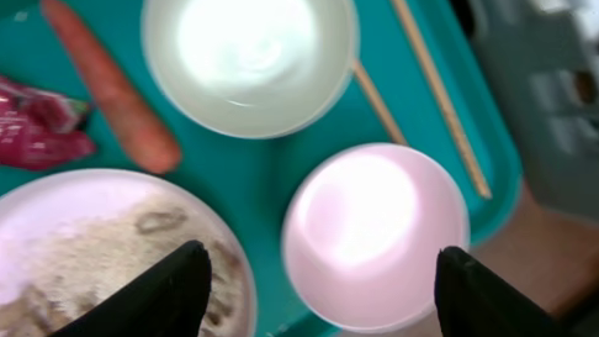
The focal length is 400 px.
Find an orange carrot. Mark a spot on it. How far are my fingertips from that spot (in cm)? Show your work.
Where the fingertips would meet: pixel (320, 263), depth: about 9.5 cm
Orange carrot: pixel (148, 143), depth: about 24.0 cm
Forward = object depth - fingertip depth = 24.0 - 9.5 = 14.5 cm
Right of the fingertips: about -10.5 cm
Down from the fingertips: about -2.0 cm
Total distance = sqrt(forward^2 + right^2 + down^2) = sqrt(14.5^2 + (-10.5)^2 + (-2.0)^2) = 18.0 cm
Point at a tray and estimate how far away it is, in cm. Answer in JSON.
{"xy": [242, 174], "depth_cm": 27.7}
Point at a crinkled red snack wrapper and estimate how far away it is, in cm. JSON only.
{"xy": [0, 121], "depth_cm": 22.8}
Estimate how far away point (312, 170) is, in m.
0.286
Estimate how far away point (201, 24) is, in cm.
25.5
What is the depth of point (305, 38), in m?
0.267
